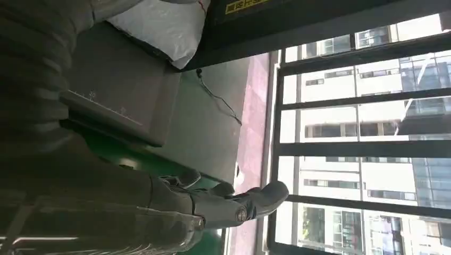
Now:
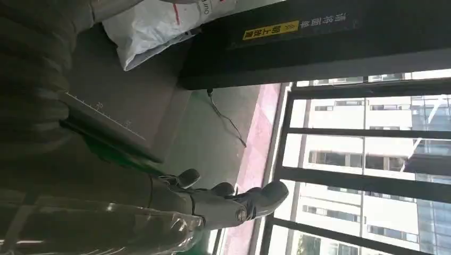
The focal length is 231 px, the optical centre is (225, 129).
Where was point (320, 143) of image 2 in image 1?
[315, 117]
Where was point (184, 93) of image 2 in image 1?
[173, 76]
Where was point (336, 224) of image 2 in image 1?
[338, 193]
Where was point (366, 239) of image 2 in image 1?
[368, 202]
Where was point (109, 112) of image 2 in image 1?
[102, 100]
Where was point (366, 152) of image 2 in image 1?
[360, 119]
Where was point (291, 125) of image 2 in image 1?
[284, 102]
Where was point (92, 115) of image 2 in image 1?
[86, 104]
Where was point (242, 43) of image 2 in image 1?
[224, 18]
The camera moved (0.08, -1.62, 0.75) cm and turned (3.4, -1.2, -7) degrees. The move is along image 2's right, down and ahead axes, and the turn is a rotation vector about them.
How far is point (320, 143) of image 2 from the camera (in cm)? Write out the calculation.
In image 1: (315, 117)
Lens distortion: small
Without the rotation = (315, 117) rotated by (-3.4, 1.2, 7) degrees = (321, 142)
Shift in x = 321 - 320 = 1 px, too small to triangulate
Depth ≈ 242.3 cm
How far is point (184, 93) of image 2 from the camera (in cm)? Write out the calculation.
In image 1: (173, 76)
Lens distortion: small
Without the rotation = (173, 76) rotated by (-3.4, 1.2, 7) degrees = (185, 85)
Shift in y = 85 - 93 = -8 px, too small to triangulate
Depth ≈ 41.9 cm
